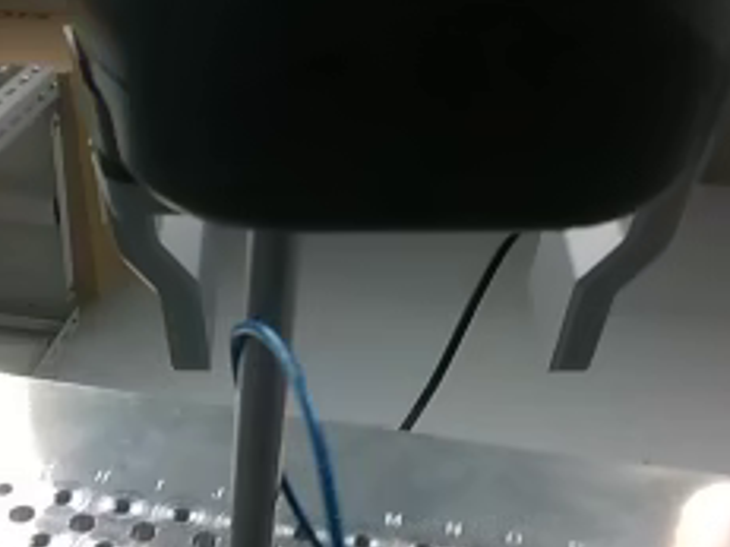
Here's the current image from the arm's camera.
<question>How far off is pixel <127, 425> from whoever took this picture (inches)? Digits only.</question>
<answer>13.6</answer>
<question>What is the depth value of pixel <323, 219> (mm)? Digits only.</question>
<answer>89</answer>
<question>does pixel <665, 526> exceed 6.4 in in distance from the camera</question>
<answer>Yes.</answer>
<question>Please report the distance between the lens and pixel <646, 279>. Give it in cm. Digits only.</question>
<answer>200.7</answer>
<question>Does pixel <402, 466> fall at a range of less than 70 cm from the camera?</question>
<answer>Yes.</answer>
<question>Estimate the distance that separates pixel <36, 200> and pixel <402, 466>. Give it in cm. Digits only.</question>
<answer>130.5</answer>
